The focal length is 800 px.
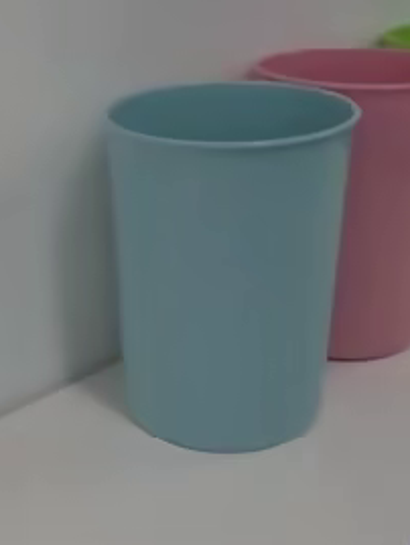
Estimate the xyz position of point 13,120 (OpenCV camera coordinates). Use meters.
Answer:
(-0.129, -0.102, 0.529)

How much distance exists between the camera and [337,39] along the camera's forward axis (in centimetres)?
73.7

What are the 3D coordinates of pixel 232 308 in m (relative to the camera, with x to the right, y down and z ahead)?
(0.016, 0.023, 0.508)

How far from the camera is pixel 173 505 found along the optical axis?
0.512 meters

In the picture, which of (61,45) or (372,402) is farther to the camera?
(372,402)

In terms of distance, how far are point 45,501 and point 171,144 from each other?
24.5cm

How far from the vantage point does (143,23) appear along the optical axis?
580mm

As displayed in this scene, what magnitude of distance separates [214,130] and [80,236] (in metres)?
0.127

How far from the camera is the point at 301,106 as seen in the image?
1.898ft

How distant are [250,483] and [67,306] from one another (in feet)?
0.633

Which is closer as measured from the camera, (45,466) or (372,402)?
(45,466)

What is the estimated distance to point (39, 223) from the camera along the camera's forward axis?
56.7 cm

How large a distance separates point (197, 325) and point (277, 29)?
0.960 ft

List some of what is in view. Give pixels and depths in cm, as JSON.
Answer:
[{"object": "pink bin", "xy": [378, 199], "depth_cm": 60.7}, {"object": "light blue bin", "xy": [228, 262], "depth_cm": 49.3}]

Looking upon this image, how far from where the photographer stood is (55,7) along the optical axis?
52.7 cm

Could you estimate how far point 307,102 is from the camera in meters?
0.574

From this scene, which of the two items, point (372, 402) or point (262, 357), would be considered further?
point (372, 402)

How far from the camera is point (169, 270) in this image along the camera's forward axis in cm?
50.2
